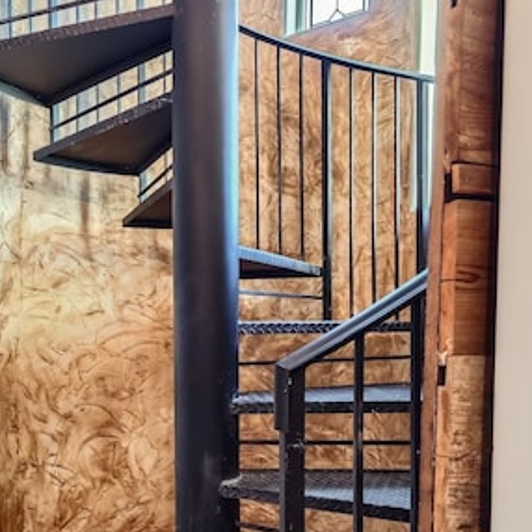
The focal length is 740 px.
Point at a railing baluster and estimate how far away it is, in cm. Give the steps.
Position in the image: (352, 198)
Edge pixels: (350, 69), (352, 313)
Size in the image = √((352 - 350)² + (313 - 69)²) = 244 px
True size ≈ 82.3 cm
Distance = focal length · true size / size in the image = 740 · 82.3 / 244 = 249.6 cm
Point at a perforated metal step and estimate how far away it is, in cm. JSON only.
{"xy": [67, 54], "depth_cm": 187.3}
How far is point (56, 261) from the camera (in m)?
2.459
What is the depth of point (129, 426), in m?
2.585
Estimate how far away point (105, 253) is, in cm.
255.0
